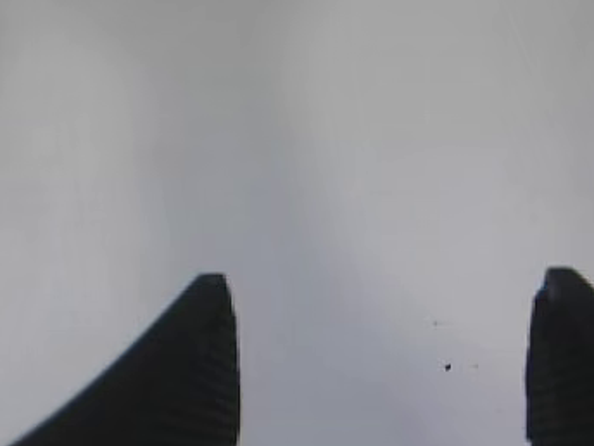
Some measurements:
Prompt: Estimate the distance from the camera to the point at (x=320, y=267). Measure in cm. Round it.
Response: 28 centimeters

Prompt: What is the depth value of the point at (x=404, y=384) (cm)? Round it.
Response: 28 centimeters

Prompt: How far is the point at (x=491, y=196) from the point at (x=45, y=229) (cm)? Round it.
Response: 14 centimeters

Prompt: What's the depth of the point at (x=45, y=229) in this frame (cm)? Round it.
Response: 28 centimeters

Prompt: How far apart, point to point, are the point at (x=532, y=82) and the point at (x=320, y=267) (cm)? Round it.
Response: 9 centimeters

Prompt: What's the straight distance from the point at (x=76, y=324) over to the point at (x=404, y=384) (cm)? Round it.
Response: 11 centimeters

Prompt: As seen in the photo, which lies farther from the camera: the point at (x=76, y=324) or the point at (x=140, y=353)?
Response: the point at (x=76, y=324)

